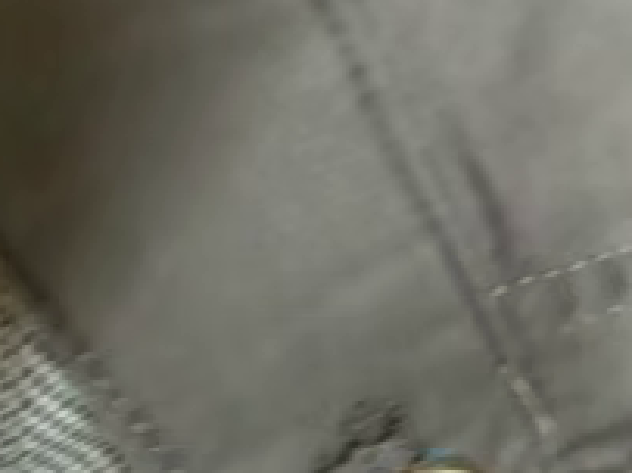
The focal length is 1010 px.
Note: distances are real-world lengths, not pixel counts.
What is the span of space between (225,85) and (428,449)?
4.1 centimetres

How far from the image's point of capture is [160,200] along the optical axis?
0.311 feet

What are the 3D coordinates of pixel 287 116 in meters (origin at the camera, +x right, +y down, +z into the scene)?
(-0.002, -0.011, 0.096)

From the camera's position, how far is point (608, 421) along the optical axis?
0.11m

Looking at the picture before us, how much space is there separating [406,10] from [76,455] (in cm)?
5.2

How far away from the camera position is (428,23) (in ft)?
0.32

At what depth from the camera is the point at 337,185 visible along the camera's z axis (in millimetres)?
98

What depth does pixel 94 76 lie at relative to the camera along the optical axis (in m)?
0.09

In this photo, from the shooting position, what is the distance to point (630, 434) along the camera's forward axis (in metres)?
0.11

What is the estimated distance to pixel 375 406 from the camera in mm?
101

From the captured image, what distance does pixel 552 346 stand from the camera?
0.349ft

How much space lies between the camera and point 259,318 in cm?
9.8

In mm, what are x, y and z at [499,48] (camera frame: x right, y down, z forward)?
(18, -19, 98)

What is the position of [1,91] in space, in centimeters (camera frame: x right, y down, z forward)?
(-2.6, -1.2, 9.1)

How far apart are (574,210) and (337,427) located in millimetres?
33

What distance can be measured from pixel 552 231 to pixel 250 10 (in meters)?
0.04

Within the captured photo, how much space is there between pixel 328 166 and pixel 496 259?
0.066 ft
